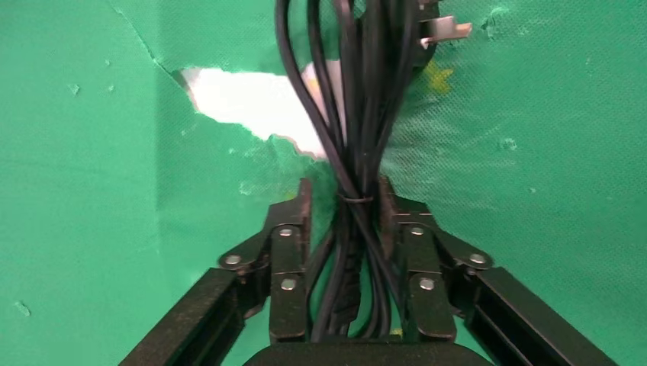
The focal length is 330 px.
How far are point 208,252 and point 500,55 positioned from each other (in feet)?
0.594

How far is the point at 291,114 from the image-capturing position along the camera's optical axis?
0.167 metres

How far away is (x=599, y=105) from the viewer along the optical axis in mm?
141

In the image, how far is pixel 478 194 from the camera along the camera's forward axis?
0.160 meters

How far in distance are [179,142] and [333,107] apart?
0.090 m

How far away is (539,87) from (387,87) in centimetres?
6.9

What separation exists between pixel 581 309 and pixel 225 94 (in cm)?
20.8

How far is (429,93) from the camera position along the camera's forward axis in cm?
15.5

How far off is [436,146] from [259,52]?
0.098m

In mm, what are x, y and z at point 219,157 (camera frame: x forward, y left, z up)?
(180, 57, 16)

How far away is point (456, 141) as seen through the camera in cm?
15.7

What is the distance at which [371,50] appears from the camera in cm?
13.1

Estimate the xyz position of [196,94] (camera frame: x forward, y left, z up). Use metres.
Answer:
(0.175, 0.068, 0.049)

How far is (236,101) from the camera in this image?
0.171 metres

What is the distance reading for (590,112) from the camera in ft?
0.468

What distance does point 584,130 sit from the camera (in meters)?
0.145

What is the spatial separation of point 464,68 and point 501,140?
38 mm

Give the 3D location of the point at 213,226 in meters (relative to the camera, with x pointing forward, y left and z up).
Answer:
(0.190, 0.064, -0.022)
